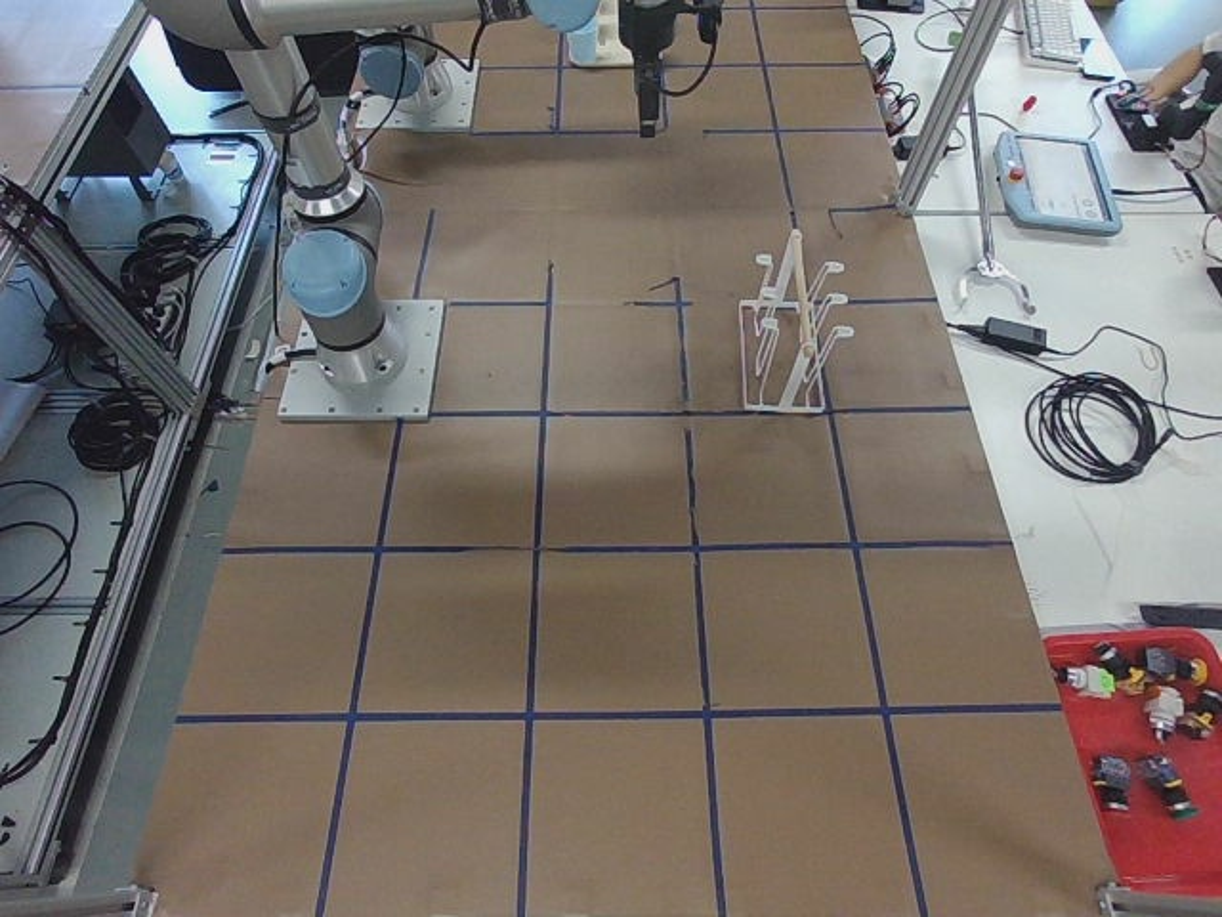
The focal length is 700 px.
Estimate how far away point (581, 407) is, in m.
1.188
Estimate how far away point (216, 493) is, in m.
1.995
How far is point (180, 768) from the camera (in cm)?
91.6
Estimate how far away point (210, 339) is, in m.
2.104
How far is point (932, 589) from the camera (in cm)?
102.6
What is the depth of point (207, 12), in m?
0.689
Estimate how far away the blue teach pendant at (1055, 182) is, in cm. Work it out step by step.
Real size ≈ 23.9 cm
Edges: (998, 177), (1112, 188)
Apparent size = √((1112 − 998)² + (188 − 177)²) = 115 px
Distance = focal length × real size ÷ apparent size = 700 × 23.9 ÷ 115 = 145.5 cm
